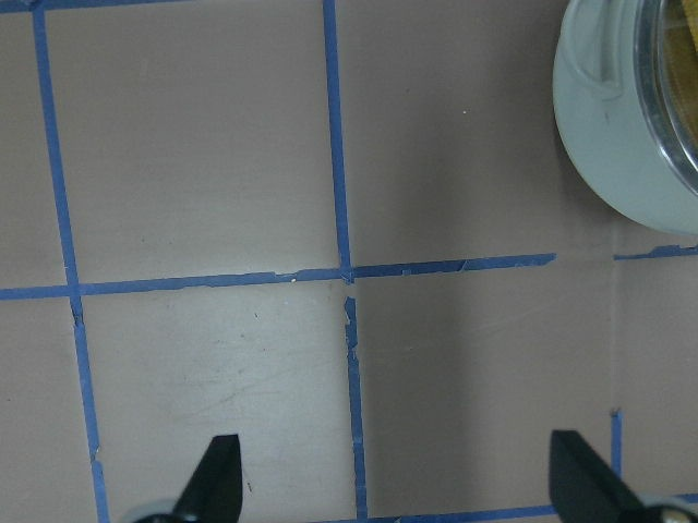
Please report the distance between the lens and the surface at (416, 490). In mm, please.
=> Roughly 473 mm from the viewpoint.
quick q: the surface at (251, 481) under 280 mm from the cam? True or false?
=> false
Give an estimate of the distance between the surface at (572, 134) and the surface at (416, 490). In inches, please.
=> approx 13.5 in
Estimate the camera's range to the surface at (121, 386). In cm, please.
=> 45.6 cm.
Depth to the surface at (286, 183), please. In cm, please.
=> Roughly 43.5 cm from the viewpoint.
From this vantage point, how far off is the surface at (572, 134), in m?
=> The surface at (572, 134) sits about 0.389 m away.
